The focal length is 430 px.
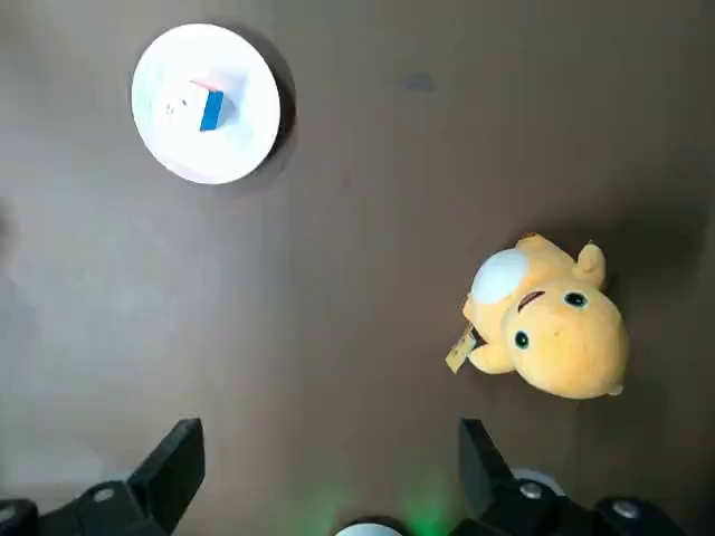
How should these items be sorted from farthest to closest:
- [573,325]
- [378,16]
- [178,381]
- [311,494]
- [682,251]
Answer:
1. [311,494]
2. [178,381]
3. [682,251]
4. [378,16]
5. [573,325]

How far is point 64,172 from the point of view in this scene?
1.884 ft

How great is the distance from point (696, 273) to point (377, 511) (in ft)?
1.94

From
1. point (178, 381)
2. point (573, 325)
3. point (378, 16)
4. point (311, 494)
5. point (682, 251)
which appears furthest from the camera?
point (311, 494)

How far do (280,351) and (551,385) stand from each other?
37.6 centimetres

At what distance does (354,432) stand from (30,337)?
0.51 metres

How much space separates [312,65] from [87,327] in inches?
19.48

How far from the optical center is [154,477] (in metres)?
0.11

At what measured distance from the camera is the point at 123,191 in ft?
1.89

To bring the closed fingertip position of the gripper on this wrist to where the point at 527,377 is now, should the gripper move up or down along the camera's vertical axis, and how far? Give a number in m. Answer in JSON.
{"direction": "down", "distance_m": 0.048}

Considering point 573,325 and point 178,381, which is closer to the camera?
point 573,325

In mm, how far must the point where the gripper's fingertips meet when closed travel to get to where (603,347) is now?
306

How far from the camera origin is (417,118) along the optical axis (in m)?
0.53

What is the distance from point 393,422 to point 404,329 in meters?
0.15

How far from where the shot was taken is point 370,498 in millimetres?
698

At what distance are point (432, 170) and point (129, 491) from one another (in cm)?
50.4

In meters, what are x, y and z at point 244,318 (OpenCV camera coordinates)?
(-0.164, 0.070, 0.620)

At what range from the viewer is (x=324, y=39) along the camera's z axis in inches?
20.20

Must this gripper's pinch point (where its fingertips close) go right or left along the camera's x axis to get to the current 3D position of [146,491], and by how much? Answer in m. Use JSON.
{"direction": "left", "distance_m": 0.044}

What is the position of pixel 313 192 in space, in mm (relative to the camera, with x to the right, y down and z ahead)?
(-59, -101, 565)

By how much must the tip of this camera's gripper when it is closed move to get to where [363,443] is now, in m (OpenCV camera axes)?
(0.016, 0.215, 0.513)

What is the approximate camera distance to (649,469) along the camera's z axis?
25.94 inches

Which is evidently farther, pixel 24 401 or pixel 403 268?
pixel 24 401

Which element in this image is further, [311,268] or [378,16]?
[311,268]

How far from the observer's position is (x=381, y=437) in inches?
26.16

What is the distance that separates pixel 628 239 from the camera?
56.3cm

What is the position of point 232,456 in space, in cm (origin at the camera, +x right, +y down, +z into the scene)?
(-20.1, 29.8, 68.8)
